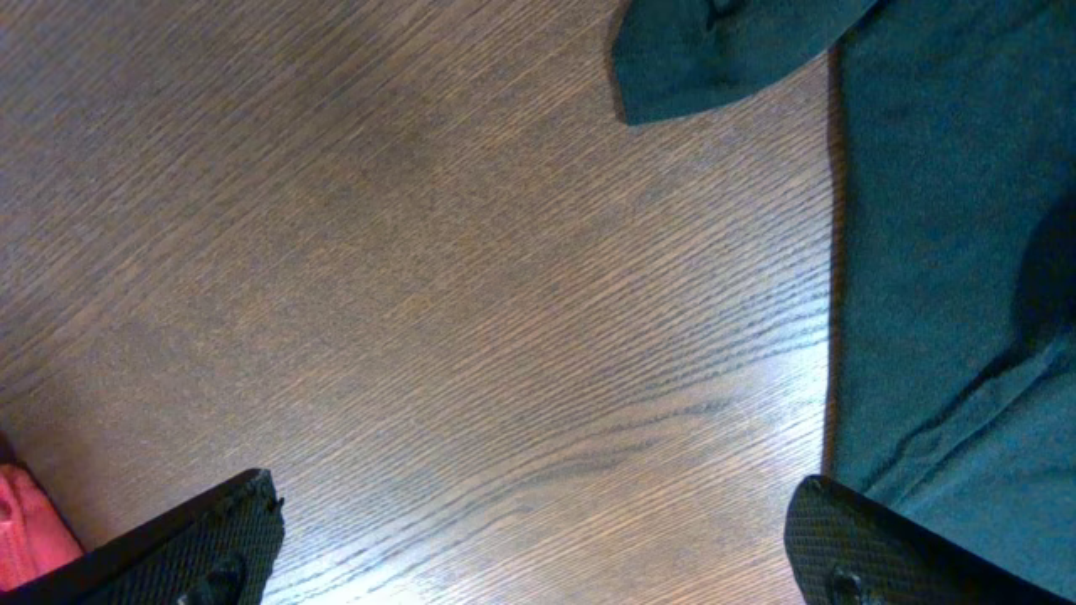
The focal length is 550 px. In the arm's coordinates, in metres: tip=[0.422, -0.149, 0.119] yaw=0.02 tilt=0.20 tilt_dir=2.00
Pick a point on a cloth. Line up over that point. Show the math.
Cloth: at (39, 547)
Going straight down, the gripper lands at: (560, 313)
Gap right in the image ≈ -0.251 m
Gap up in the image ≈ -0.123 m
Image right, in the arm's axes = (cos(yaw), sin(yaw)) = (cos(0.02), sin(0.02)) = (1.000, 0.020)
Image up, in the arm's axes = (-sin(yaw), cos(yaw)) = (-0.020, 1.000)
Move = gap right × image right + gap up × image up = -0.251 × (1.000, 0.020) + (-0.123) × (-0.020, 1.000) = (-0.249, -0.128) m
Goal = tip + move = (0.422, -0.149) + (-0.249, -0.128) = (0.173, -0.277) m
Length of the move = √((-0.249)² + (-0.128)²) = 0.280 m
Lined up before moving (within 0.02 m)? 0.280 ≥ 0.02, so no
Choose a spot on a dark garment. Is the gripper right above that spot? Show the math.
Dark garment: at (954, 447)
Going straight down, the gripper lands at: (560, 313)
Gap right in the image ≈ 0.158 m
Gap up in the image ≈ -0.051 m
Image right, in the arm's axes = (cos(yaw), sin(yaw)) = (cos(0.02), sin(0.02)) = (1.000, 0.020)
Image up, in the arm's axes = (-sin(yaw), cos(yaw)) = (-0.020, 1.000)
Move = gap right × image right + gap up × image up = 0.158 × (1.000, 0.020) + (-0.051) × (-0.020, 1.000) = (0.159, -0.048) m
Goal = tip + move = (0.422, -0.149) + (0.159, -0.048) = (0.581, -0.197) m
Length of the move = √(0.159² + (-0.048)²) = 0.166 m
Lined up (within 0.02 m)? 0.166 ≥ 0.02, so no
